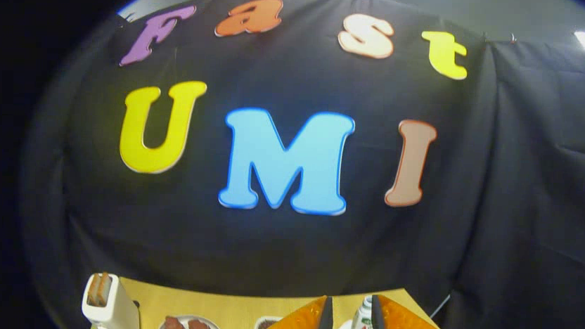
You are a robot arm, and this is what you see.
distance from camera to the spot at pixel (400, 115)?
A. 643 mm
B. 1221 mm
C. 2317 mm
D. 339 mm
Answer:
A
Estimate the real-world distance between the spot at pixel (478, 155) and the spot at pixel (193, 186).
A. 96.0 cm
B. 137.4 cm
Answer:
A
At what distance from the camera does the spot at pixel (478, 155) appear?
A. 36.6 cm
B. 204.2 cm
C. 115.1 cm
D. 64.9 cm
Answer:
D
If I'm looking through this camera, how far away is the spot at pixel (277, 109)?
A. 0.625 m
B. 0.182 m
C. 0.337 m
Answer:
A
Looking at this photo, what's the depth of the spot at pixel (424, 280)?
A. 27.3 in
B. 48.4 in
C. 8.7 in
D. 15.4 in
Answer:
A
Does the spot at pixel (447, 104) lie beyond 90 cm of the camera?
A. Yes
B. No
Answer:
B
